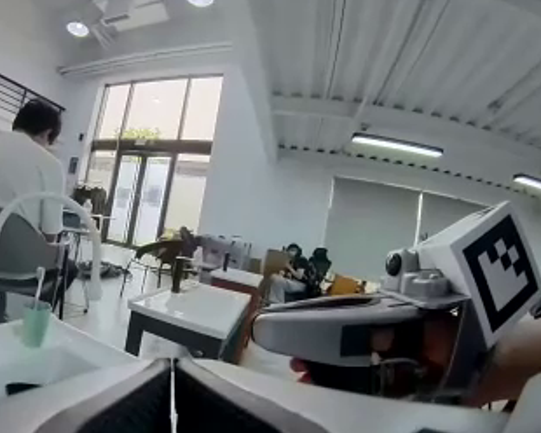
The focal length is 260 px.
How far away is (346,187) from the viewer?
5158 mm

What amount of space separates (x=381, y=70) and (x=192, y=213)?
4.05 m

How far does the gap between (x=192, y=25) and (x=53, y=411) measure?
6162mm

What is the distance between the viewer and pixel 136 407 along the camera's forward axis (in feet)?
0.21

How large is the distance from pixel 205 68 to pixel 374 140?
3.93 m

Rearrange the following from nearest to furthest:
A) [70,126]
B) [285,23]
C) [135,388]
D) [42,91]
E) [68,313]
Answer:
[135,388] < [68,313] < [285,23] < [42,91] < [70,126]

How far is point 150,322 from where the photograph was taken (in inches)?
35.21

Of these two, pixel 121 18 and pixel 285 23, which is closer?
pixel 285 23

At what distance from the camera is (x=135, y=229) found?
5237 millimetres

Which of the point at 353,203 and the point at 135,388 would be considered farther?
the point at 353,203

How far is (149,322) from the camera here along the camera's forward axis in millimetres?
895

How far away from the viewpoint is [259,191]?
498.7cm

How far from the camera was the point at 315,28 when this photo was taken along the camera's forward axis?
2098mm

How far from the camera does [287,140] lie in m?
4.83

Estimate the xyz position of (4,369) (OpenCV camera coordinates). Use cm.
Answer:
(-46.8, 29.9, 27.4)

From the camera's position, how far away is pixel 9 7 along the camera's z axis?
286.0 centimetres

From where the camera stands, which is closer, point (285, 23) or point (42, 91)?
point (285, 23)

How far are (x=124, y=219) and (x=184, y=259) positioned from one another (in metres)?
4.90

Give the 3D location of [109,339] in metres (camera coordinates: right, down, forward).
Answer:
(-1.084, 0.899, 1.500)

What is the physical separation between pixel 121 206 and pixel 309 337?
20.123ft

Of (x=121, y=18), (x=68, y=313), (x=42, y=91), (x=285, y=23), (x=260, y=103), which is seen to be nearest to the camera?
(x=68, y=313)

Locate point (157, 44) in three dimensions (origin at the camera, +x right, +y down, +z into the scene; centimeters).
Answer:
(-207.8, -371.6, 468.1)

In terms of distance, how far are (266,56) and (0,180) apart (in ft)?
7.87
